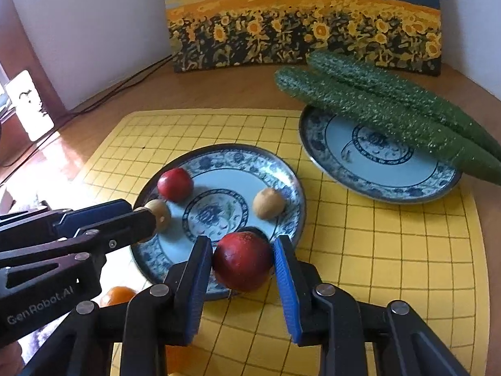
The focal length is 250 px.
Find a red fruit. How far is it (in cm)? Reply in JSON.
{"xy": [243, 261], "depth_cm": 11.3}
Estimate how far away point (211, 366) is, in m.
0.129
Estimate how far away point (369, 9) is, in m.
0.295
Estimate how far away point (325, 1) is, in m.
0.309
